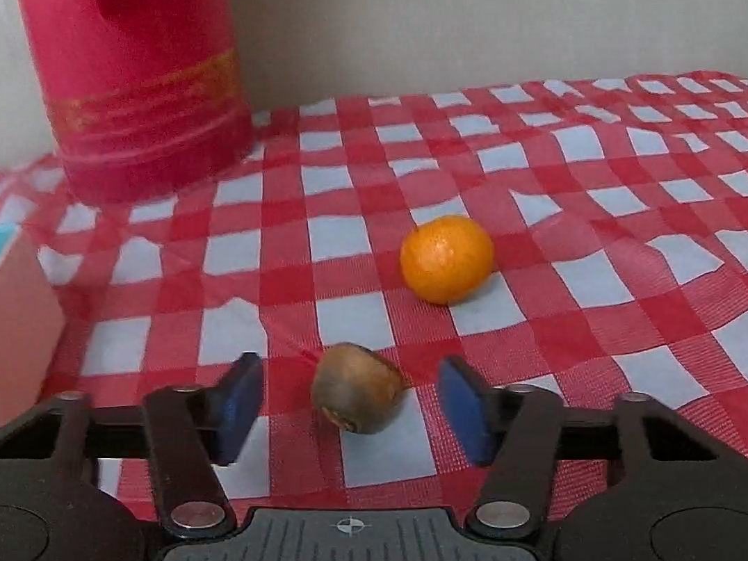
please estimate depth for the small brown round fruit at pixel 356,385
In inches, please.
6.3 inches
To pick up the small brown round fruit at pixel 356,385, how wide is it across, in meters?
0.029 meters
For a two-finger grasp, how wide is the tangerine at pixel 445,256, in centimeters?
4.0 centimeters
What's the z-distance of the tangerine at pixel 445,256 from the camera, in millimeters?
203 millimeters
